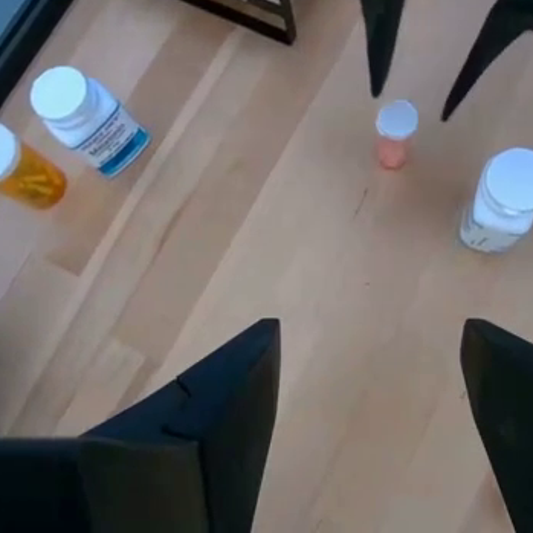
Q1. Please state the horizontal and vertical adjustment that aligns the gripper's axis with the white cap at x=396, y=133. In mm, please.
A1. right by 35 millimeters, up by 25 millimeters

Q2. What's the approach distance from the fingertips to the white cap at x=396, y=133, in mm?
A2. 235 millimeters

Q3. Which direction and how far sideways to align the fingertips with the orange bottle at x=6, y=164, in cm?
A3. left by 22.8 centimeters

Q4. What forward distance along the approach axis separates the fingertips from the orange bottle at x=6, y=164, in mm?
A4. 240 millimeters

